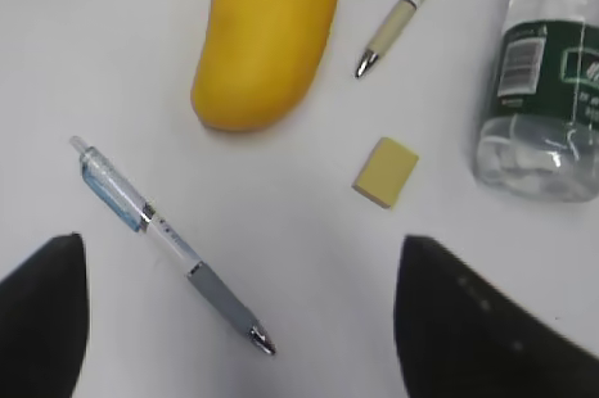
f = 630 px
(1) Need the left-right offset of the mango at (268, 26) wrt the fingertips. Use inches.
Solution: 0.6 inches right.
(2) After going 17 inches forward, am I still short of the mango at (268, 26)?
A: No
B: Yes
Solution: A
